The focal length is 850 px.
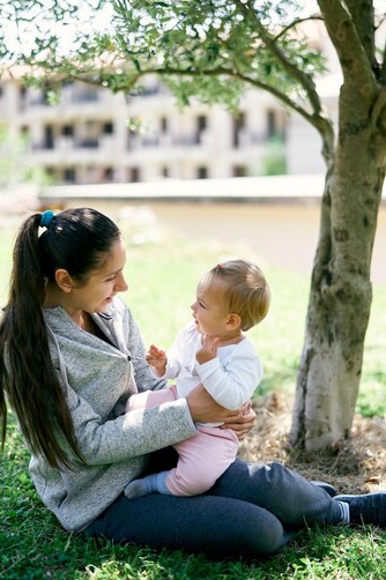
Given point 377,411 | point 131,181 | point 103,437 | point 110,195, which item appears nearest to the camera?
point 103,437

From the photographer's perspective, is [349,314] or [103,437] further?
[349,314]

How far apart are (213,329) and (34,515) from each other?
3.47 feet

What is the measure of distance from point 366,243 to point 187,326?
114 cm

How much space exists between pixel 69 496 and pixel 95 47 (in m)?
2.01

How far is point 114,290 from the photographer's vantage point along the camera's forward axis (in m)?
2.98

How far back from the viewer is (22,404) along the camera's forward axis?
280 centimetres

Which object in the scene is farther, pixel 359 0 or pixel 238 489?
pixel 359 0

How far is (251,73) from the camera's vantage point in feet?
16.1

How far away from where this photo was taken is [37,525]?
3.22m

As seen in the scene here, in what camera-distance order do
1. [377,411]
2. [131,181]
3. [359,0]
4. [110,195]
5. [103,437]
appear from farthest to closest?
[131,181], [110,195], [377,411], [359,0], [103,437]

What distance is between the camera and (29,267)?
9.23 feet

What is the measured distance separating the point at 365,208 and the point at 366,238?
0.14 metres

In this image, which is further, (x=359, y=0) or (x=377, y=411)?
(x=377, y=411)

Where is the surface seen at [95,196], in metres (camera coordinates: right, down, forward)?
(-1.86, -1.78, 16.21)

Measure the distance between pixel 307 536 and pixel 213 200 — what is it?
414 inches

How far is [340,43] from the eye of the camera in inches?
142

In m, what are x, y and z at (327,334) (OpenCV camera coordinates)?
(0.64, 0.21, 4.04)

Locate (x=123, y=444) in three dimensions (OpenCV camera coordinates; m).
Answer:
(-0.23, 0.51, 2.83)

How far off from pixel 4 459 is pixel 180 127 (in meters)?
35.5

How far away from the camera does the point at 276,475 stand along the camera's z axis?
301 centimetres

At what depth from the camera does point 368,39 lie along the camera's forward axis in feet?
13.2

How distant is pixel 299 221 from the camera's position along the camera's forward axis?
12.5m
